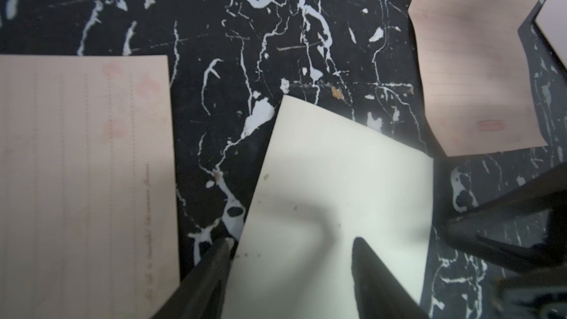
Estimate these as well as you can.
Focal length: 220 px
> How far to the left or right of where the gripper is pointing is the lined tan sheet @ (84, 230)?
left 3.1 in
